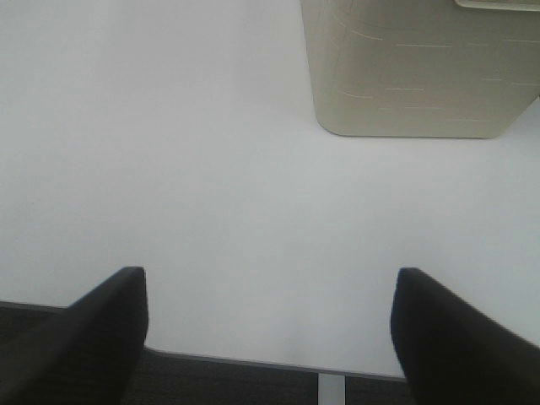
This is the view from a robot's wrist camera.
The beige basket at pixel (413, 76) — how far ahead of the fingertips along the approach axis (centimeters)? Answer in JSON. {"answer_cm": 28.1}
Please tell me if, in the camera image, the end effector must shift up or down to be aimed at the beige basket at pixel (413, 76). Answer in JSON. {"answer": "up"}
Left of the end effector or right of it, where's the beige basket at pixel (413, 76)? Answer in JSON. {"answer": "right"}
